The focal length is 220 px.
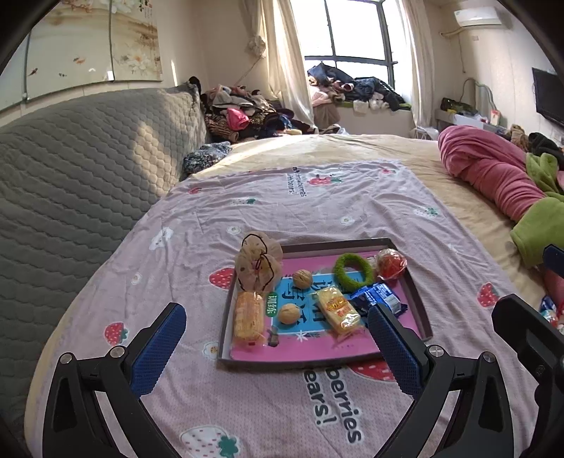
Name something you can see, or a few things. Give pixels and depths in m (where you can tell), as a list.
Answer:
- tan drawstring pouch (259, 262): 0.373 m
- green fuzzy ring (353, 272)
- gray quilted headboard (88, 165)
- rolled pink blanket (494, 173)
- wrapped orange-brown cake (248, 315): 0.300 m
- beige bed (352, 148): 1.058 m

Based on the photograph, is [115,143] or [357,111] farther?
[357,111]

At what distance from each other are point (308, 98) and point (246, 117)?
3.223 ft

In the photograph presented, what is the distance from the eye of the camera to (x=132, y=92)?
0.741 m

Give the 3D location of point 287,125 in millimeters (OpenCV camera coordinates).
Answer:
(82, -1043, 1754)

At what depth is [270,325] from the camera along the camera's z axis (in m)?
0.320

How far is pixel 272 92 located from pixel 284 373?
2.530 metres

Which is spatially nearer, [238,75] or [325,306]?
[325,306]

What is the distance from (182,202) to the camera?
695 millimetres

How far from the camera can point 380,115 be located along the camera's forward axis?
2188 millimetres

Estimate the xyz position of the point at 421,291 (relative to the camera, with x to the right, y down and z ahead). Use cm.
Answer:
(25.1, 8.8, 31.7)

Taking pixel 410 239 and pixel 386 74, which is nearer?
pixel 410 239

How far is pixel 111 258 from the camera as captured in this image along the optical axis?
0.478 metres

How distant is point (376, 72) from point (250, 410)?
3.771 m

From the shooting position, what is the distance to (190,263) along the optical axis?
0.452 metres

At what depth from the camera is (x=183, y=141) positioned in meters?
1.088

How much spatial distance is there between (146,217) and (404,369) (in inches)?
29.94

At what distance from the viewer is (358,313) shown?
28.7 cm
